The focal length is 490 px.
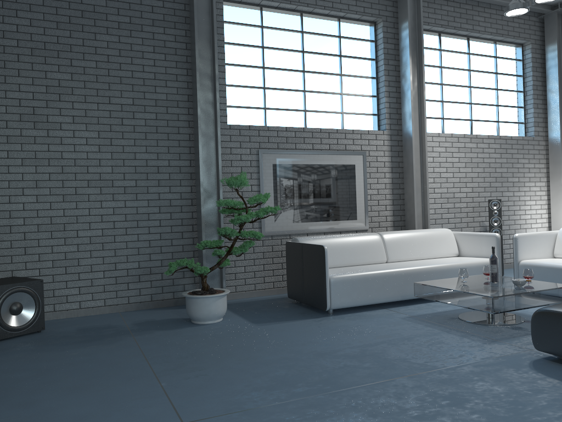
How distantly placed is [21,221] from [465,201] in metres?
5.66

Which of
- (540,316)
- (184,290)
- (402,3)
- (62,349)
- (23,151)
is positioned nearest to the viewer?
(540,316)

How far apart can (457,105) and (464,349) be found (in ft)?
15.8

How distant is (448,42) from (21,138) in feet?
19.1

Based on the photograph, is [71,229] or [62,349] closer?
[62,349]

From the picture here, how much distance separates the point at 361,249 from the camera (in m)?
5.34

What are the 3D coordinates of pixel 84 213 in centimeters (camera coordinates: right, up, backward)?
(-199, -3, -494)

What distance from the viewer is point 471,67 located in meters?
7.34

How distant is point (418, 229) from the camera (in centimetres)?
638

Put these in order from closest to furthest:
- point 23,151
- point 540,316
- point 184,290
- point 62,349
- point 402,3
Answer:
point 540,316
point 62,349
point 23,151
point 184,290
point 402,3

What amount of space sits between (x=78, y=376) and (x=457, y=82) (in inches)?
253

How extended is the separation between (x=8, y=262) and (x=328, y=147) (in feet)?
12.3

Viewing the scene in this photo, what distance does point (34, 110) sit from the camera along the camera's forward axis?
4766mm

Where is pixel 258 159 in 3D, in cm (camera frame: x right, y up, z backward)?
(-26, 60, -571)

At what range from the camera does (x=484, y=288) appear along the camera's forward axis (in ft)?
13.1

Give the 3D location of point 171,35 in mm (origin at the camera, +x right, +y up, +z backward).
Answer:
(-1197, 1910, -5319)

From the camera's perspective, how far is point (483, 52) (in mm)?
7453

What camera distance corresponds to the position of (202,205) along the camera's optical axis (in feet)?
16.8

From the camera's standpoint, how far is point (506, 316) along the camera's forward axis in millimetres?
4228

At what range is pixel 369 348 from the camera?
344 cm

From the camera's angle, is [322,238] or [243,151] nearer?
[322,238]

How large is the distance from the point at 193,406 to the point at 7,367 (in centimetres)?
161

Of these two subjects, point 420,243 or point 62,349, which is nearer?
point 62,349
